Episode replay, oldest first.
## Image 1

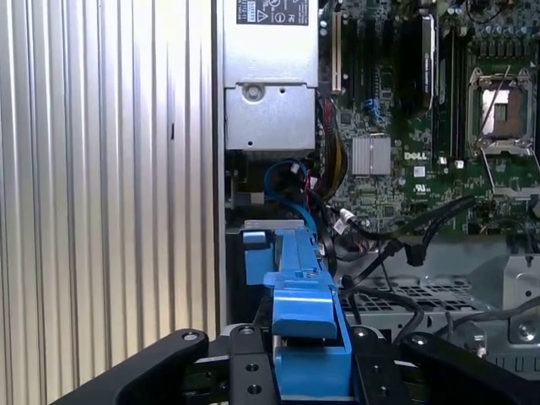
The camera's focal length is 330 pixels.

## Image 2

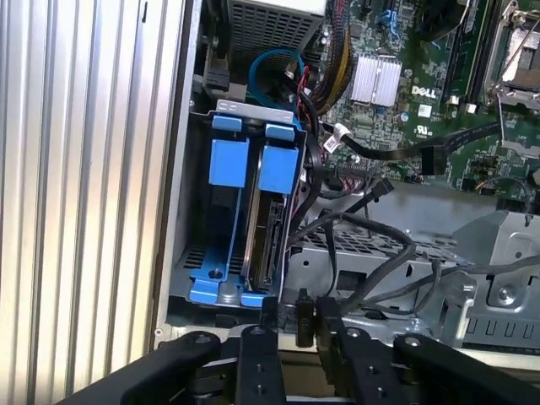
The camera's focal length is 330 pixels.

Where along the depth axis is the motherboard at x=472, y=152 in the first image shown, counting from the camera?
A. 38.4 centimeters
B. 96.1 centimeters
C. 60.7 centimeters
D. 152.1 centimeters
A
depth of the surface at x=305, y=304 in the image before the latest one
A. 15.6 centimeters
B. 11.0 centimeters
B
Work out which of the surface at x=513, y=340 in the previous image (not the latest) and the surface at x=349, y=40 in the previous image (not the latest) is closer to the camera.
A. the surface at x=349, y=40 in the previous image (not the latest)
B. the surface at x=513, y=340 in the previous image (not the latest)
B
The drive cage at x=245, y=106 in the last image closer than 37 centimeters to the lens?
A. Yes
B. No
A
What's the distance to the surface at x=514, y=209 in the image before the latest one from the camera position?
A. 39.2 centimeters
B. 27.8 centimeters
A
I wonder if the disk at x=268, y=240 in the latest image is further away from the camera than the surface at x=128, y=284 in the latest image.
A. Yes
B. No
B
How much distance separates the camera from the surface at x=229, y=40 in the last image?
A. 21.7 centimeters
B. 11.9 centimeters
A
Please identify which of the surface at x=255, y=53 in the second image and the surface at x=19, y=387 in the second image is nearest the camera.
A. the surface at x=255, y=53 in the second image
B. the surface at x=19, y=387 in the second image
A
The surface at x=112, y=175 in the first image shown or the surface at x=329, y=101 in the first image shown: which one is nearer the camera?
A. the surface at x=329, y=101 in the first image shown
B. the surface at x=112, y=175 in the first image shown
A
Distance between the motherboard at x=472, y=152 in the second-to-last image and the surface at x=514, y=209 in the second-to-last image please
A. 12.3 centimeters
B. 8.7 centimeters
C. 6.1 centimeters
B
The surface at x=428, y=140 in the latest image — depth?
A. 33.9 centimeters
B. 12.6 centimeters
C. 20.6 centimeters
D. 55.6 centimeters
A
